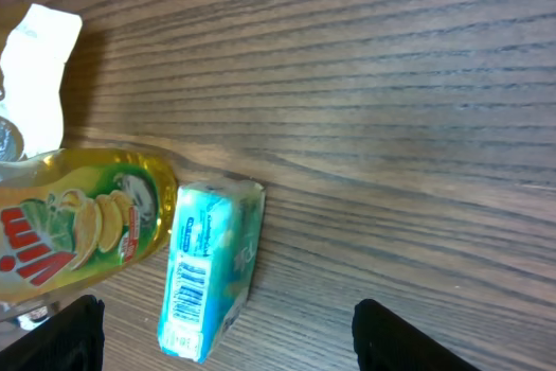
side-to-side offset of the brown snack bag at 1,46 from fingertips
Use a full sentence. The lateral shift required before the jaws line up with the brown snack bag is 0.139m to the left.
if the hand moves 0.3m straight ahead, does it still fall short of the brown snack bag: Nope
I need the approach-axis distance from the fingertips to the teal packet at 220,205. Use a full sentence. The forward offset of the teal packet at 220,205 from the gripper's fingertips along the approach axis is 0.051m.
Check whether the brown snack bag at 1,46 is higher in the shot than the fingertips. Yep.
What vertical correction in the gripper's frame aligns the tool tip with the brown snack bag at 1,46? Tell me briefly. Shift 0.065m up.
